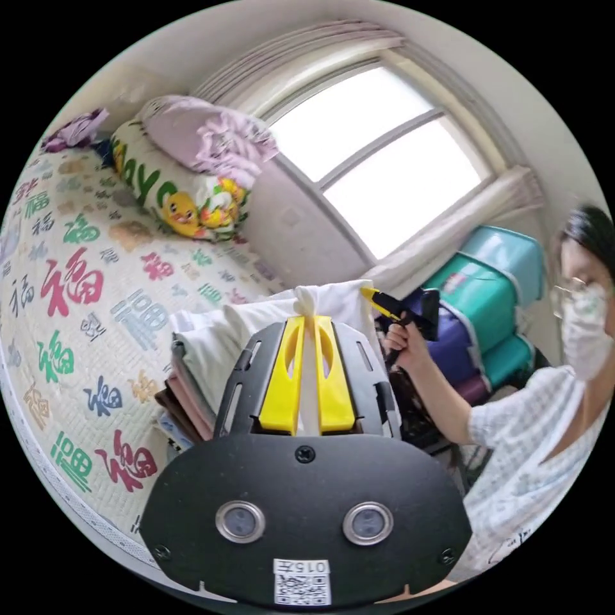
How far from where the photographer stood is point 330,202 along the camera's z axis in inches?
42.29

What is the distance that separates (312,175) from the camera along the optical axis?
1070 mm

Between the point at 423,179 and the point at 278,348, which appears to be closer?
the point at 278,348

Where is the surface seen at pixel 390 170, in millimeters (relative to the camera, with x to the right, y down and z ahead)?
(583, -1021, 962)

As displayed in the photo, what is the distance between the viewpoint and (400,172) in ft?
3.124

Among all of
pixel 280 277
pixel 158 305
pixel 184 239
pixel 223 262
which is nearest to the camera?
pixel 158 305

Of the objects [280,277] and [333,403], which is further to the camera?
[280,277]

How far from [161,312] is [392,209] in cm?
143.1

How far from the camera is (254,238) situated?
1190 mm

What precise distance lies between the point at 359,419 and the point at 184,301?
68.0 cm

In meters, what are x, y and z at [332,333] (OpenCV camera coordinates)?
(0.014, 0.011, 0.103)

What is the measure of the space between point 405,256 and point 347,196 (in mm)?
609

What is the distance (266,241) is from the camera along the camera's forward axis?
3.930ft

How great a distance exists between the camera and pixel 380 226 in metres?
1.131

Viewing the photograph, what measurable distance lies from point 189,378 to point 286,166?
1317 mm

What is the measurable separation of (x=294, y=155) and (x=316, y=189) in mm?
370

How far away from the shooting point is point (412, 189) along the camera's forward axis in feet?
3.224

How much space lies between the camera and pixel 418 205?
101.6cm

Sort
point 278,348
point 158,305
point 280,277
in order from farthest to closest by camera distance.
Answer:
point 280,277 → point 158,305 → point 278,348

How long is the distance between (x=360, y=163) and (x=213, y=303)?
4.307ft

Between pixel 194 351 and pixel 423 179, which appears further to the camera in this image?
pixel 423 179

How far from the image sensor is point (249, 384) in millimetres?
74

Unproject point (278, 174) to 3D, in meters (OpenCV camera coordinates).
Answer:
(-0.209, -0.944, 0.996)
